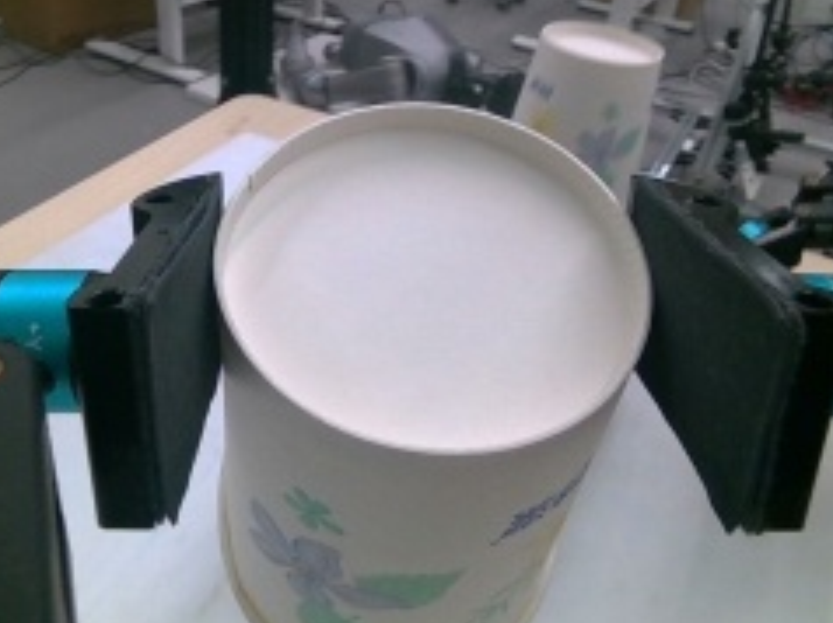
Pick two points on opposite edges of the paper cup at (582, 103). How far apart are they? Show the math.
Actual span ≈ 5.6 cm
Endpoints: (526, 86), (649, 124)
Span in the image = √((649 − 526)² + (124 − 86)²) = 129 px
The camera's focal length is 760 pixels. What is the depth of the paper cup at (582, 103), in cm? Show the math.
Depth = focal length × actual span ÷ span in the image = 760 × 5.6 ÷ 129 = 33.0 cm
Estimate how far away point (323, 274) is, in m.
0.09
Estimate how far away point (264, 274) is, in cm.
8.8
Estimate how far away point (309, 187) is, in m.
0.10
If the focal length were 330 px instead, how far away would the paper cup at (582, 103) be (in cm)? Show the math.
Depth = focal length × actual span ÷ span in the image = 330 × 5.6 ÷ 129 = 14.3 cm
